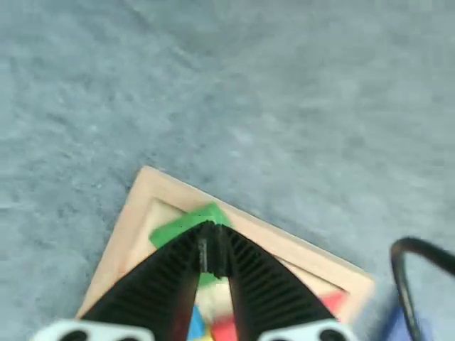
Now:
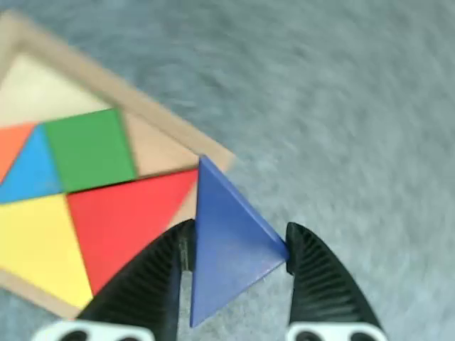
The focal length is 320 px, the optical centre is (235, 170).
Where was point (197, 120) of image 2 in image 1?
[306, 234]
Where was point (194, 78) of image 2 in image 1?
[298, 193]
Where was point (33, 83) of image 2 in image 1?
[141, 227]
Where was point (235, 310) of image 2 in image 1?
out of view
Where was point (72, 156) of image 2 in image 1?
hidden
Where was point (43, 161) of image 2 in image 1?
hidden
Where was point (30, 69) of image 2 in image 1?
[136, 215]
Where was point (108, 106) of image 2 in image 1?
hidden
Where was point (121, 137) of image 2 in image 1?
hidden
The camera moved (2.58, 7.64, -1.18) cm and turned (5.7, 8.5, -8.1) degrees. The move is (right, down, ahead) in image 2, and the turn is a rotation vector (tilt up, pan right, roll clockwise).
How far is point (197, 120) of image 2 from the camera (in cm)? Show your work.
In image 1: (306, 234)
Lens distortion: small
With the camera's turn undone = (306, 234) rotated by (-5.7, -8.5, 8.1) degrees = (247, 272)
Disparity in y = 272 - 120 = 152 px
Pixels from centre = 272 - 170 = 102 px
Depth = (focal length × move down - pixels from centre × move ahead) / disparity = (320 × 7.64 - 102 × (-1.18)) / 152 = (2444.8 - (-120.36)) / 152 = 2565.16 / 152 = 16.9 cm
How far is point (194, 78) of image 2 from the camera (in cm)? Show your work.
In image 1: (298, 193)
Lens distortion: small
With the camera's turn undone = (298, 193) rotated by (-5.7, -8.5, 8.1) degrees = (244, 230)
Disparity in y = 230 - 78 = 152 px
Pixels from centre = 230 - 170 = 60 px
Depth = (focal length × move down - pixels from centre × move ahead) / disparity = (320 × 7.64 - 60 × (-1.18)) / 152 = (2444.8 - (-70.8)) / 152 = 2515.6 / 152 = 16.6 cm
